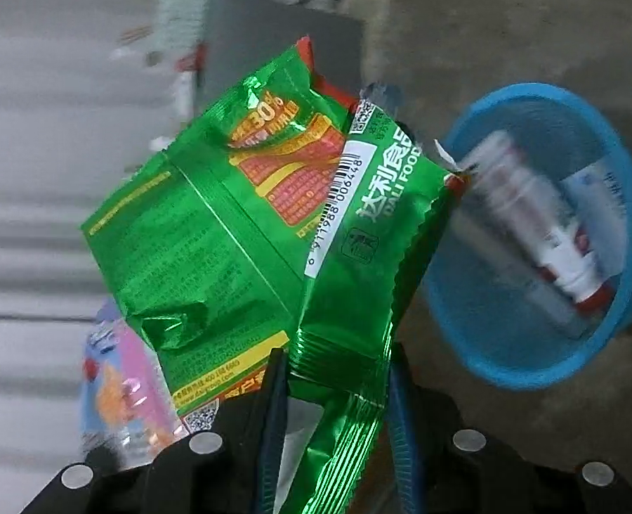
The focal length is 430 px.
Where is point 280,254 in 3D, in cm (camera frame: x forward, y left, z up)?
(15.7, 1.3, 0.1)

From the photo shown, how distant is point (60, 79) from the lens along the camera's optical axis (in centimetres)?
106.0

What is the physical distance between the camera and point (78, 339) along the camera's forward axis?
111.2 cm

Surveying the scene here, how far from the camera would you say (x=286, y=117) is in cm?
17.5

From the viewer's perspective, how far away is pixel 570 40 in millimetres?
447

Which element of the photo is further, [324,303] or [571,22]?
[571,22]

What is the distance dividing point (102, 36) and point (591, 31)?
4.163ft

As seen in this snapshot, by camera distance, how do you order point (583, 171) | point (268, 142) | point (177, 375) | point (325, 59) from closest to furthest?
1. point (177, 375)
2. point (268, 142)
3. point (583, 171)
4. point (325, 59)

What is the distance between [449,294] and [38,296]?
3.627 feet

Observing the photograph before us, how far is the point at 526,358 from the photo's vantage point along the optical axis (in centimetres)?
31.7

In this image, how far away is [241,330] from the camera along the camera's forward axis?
0.155 m

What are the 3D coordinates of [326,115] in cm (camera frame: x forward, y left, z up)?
(16.7, -0.4, 5.6)

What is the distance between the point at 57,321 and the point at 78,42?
2.732ft

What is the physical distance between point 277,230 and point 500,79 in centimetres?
58.0

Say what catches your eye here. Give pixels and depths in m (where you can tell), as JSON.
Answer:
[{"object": "pink bag", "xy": [121, 389]}, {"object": "crumpled green snack bag", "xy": [267, 220], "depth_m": 0.163}]

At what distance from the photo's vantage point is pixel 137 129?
117.9 cm

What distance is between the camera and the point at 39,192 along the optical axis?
1076 mm

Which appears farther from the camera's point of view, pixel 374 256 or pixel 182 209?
pixel 182 209
